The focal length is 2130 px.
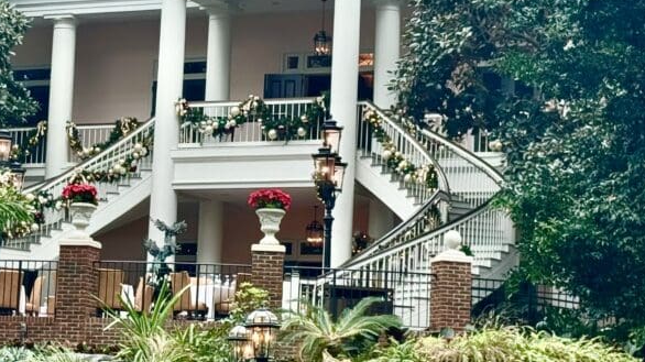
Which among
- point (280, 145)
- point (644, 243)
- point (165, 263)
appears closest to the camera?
point (644, 243)

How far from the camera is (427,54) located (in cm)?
3420

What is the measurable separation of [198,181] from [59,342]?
788 cm

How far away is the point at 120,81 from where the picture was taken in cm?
4386

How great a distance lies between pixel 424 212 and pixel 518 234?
5.70ft

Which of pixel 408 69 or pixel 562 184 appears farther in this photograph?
pixel 408 69

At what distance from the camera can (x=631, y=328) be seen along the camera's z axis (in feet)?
94.5

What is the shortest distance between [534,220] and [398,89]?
6.22 metres

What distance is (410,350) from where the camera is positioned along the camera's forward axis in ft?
90.7

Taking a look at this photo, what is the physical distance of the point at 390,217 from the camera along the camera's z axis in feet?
125

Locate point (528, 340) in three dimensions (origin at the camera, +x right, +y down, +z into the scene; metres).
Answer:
(2.67, 2.07, 27.71)

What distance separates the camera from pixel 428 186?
35.3m

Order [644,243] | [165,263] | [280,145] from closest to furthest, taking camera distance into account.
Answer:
1. [644,243]
2. [165,263]
3. [280,145]

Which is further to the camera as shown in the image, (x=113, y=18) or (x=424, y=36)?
(x=113, y=18)

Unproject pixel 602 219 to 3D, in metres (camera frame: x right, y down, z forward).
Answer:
(3.38, 0.46, 25.79)

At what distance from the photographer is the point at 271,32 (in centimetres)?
4213

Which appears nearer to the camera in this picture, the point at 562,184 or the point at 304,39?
the point at 562,184

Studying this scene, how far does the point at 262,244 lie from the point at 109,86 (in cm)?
1495

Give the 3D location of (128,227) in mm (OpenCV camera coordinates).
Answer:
(-3823, 910, 41855)

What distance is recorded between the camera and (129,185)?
127ft

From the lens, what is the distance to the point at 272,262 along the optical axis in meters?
29.7

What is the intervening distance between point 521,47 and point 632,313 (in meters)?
8.71

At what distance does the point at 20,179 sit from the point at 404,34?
837cm
